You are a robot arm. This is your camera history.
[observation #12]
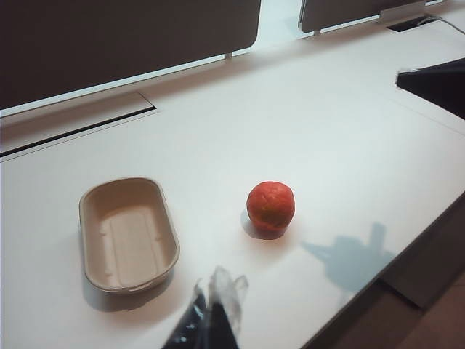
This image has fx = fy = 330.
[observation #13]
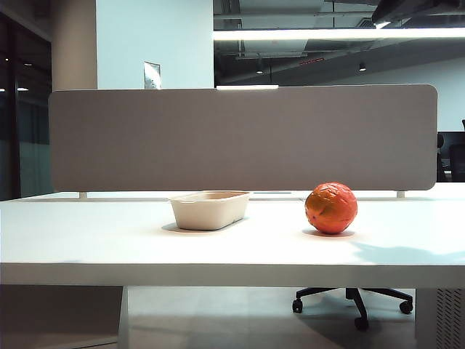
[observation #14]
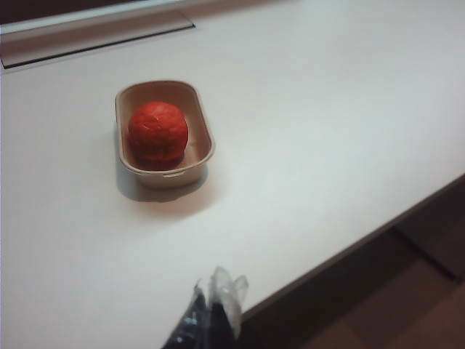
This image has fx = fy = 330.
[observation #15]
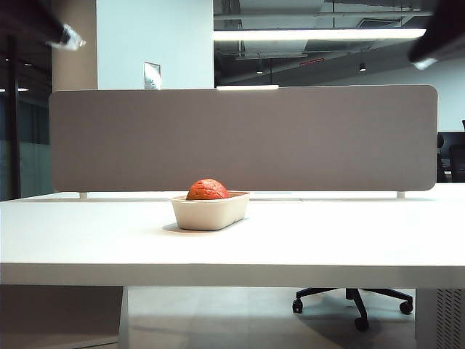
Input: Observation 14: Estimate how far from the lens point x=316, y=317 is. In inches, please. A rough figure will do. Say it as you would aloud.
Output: Forty-two inches
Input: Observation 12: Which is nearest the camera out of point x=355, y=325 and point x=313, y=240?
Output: Point x=313, y=240
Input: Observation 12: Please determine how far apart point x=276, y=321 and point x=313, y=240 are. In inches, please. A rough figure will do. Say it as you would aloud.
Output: Six inches
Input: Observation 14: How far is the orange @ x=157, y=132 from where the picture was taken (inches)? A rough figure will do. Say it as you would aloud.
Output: Fifteen inches
